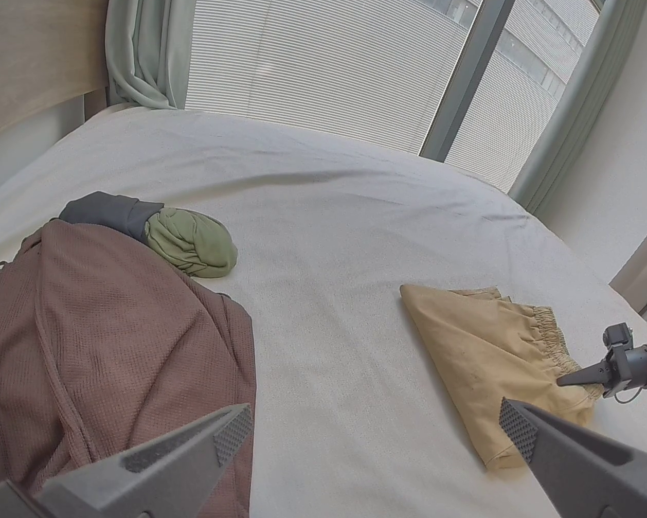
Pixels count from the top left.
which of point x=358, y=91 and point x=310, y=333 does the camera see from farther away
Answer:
point x=358, y=91
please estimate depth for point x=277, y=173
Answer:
60.1 centimeters
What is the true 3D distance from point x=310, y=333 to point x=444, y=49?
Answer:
154.2 centimeters
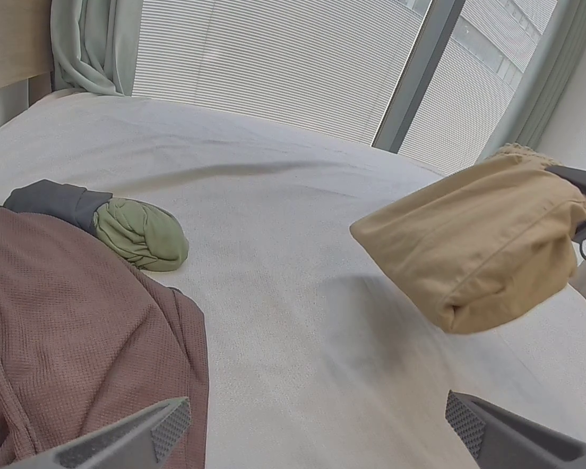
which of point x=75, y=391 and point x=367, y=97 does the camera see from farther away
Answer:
point x=367, y=97
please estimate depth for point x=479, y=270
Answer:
18.0 centimeters
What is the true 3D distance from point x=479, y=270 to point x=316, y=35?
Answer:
131.0 centimeters
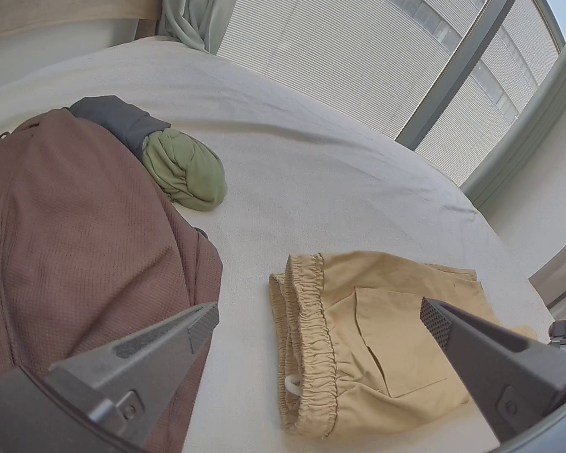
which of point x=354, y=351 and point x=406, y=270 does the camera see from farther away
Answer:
point x=406, y=270
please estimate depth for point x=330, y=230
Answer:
33.1 centimeters
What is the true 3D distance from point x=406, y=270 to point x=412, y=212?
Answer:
29.6 centimeters
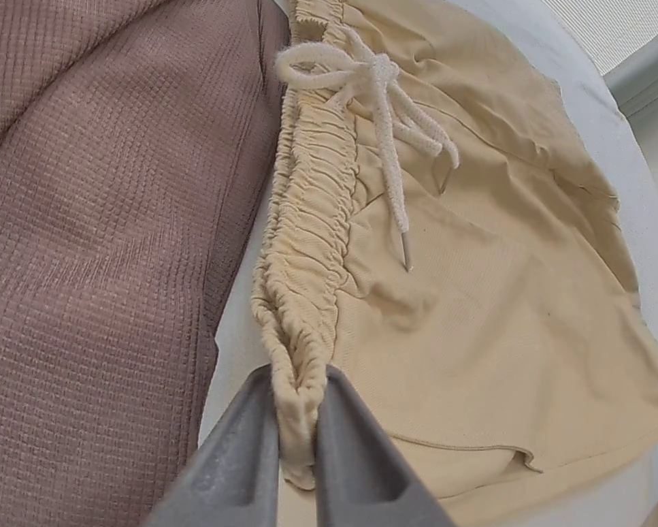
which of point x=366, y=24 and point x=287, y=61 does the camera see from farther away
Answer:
point x=366, y=24
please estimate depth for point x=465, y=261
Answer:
20.0 centimeters
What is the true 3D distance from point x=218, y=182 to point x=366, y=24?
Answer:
12.8 centimeters
